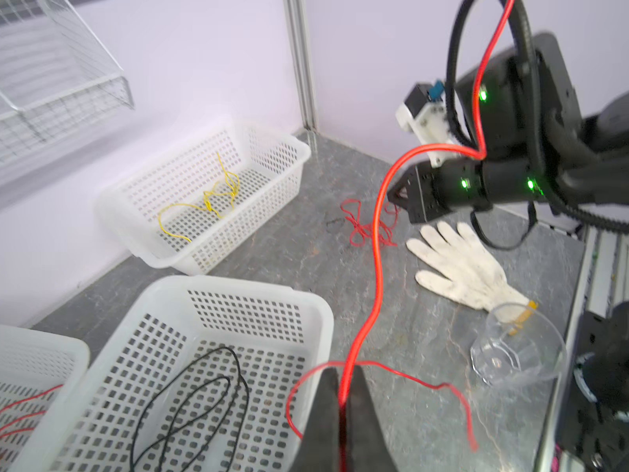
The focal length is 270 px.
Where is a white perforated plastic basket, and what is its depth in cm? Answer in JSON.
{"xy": [259, 153], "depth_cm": 65.4}
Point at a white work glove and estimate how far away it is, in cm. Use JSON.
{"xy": [474, 286], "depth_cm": 43.8}
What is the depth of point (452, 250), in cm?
48.6
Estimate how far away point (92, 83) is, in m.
0.299
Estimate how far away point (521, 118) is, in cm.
20.6
